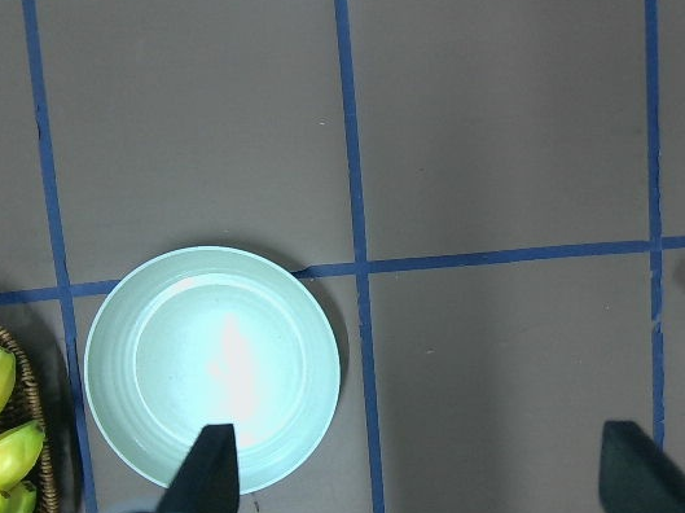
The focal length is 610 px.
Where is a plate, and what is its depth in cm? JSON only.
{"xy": [210, 336], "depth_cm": 48.5}
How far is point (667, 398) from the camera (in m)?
0.504
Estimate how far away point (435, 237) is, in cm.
48.4
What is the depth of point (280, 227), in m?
0.481
